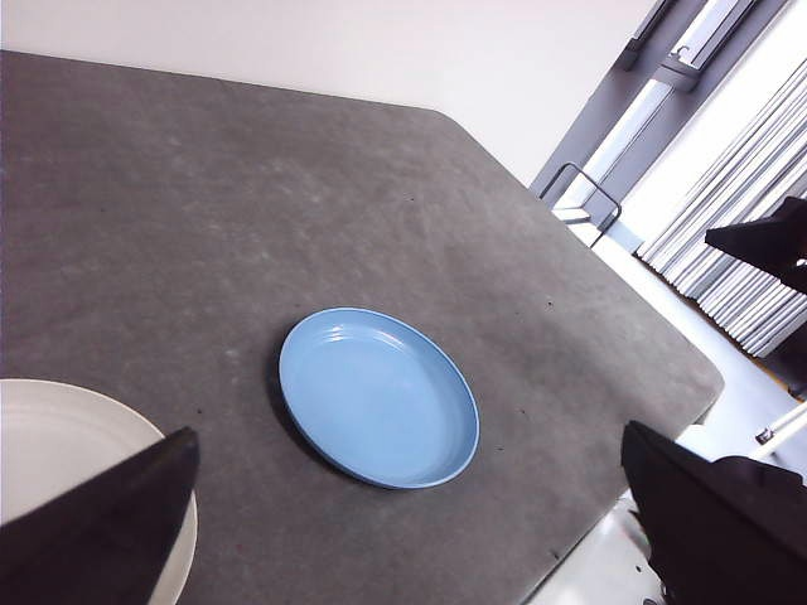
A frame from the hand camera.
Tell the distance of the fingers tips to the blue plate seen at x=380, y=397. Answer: That's about 421 mm.
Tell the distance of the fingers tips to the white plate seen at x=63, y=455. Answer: That's about 350 mm.
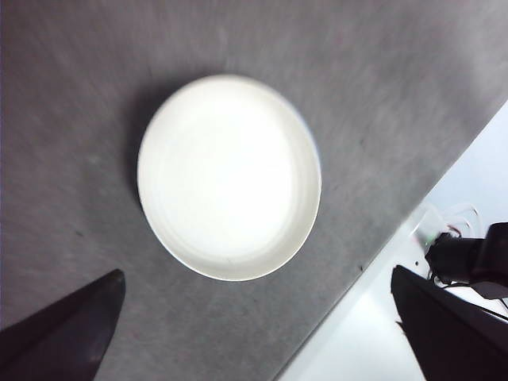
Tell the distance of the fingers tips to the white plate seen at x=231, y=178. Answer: That's about 270 mm.
